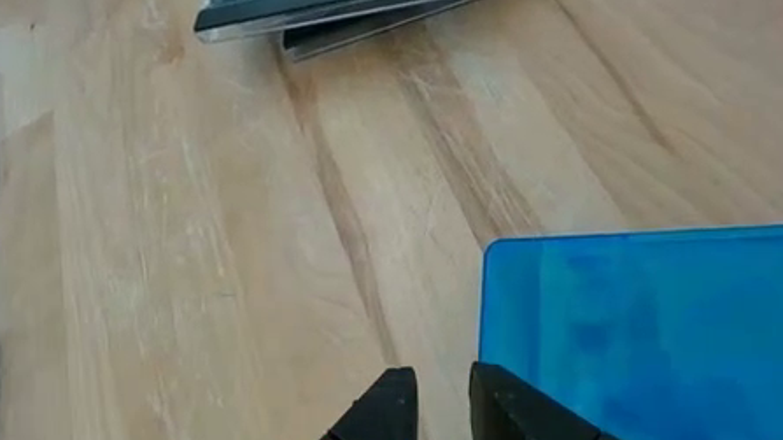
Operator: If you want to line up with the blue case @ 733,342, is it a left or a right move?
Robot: Right
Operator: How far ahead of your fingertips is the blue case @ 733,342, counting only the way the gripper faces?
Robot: 0.027 metres
